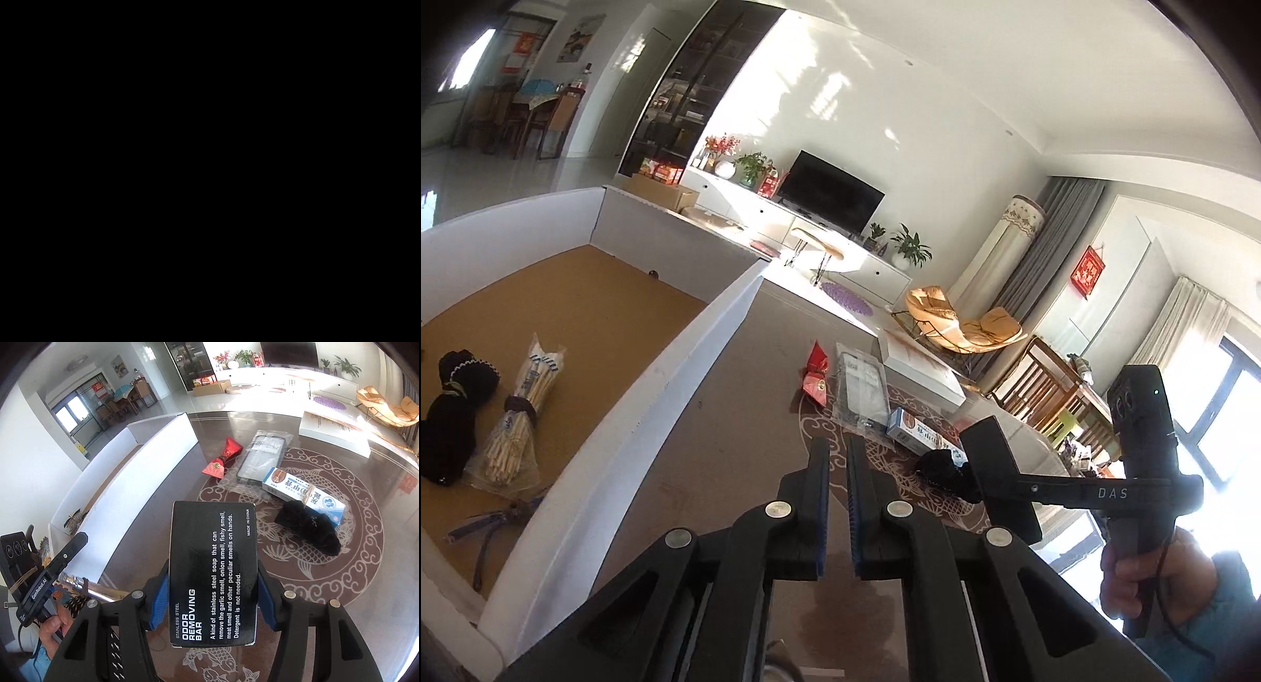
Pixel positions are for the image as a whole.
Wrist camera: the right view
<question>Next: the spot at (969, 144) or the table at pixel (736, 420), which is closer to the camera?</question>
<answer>The table at pixel (736, 420) is the nearer one.</answer>
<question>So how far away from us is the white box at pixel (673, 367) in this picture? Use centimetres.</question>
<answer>Around 17.5 centimetres.</answer>
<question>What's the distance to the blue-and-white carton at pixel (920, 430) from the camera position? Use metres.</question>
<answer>0.422 metres or so.</answer>
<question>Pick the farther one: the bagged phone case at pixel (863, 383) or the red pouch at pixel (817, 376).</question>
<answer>That would be the bagged phone case.</answer>
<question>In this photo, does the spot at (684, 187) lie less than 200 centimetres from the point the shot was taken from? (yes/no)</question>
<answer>no</answer>
